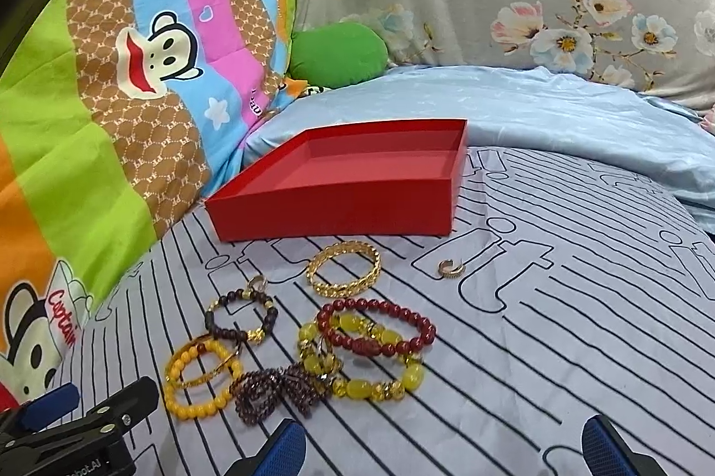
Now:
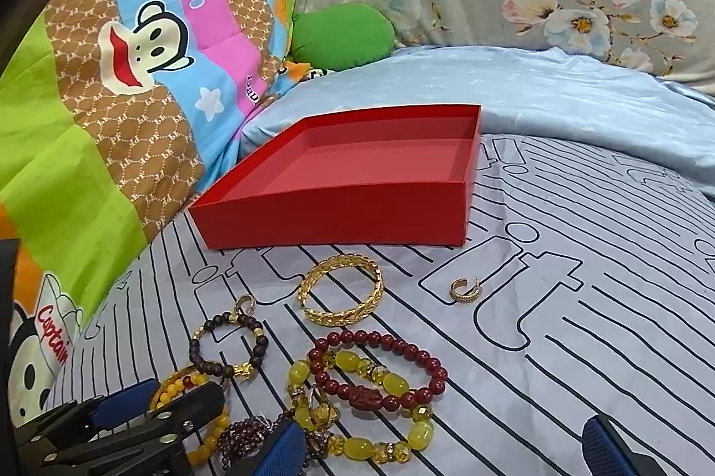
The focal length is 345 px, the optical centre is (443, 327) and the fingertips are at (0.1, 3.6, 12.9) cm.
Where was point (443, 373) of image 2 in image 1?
[432, 328]
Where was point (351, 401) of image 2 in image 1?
[354, 350]
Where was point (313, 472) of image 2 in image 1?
[318, 412]
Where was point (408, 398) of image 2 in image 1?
[403, 345]
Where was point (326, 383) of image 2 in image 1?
[332, 337]
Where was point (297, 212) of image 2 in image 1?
[305, 206]
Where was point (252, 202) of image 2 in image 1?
[263, 196]
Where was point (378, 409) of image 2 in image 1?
[377, 355]
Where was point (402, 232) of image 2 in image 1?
[397, 224]
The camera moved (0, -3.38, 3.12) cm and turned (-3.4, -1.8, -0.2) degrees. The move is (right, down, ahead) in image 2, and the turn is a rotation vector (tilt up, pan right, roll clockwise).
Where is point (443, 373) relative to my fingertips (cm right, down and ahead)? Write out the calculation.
Same point in image 1: (432, 328)
Lens distortion: small
Corrected for the turn = (432, 328) rotated by (3.4, 1.8, 0.2) degrees = (443, 307)
Parallax in y = 307 − 373 = -66 px
Pixels from centre = 307 − 327 = -20 px
Depth = (focal length × move down − pixels from centre × move ahead) / parallax = (345 × (-3.38) − (-20) × 3.12) / (-66) = (-1166.1 − (-62.4)) / (-66) = -1103.7 / (-66) = 16.7 cm
Right of the camera = (x − centre x) × depth / focal length = (443 − 443) × 16.7 / 345 = 0.0 cm
Down from the camera = (y − centre y) × depth / focal length = (373 − 327) × 16.7 / 345 = 2.2 cm
Offset = (right, down, depth) − fingertips = (0.0, 2.2, 16.7) − (0.1, 3.6, 12.9) = (-0.1, -1.4, 3.8) cm
Between the fingers? no
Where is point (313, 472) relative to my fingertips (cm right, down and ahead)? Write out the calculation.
Same point in image 1: (318, 412)
Lens distortion: too large to triangulate
Depth by eye ≈ 14.4 cm
Right of the camera ≈ -6.1 cm
Down from the camera ≈ 6.9 cm
Offset = (right, down, depth) − fingertips = (-6.1, 6.9, 14.4) − (0.1, 3.6, 12.9) = (-6.2, 3.3, 1.5) cm
Between the fingers? no
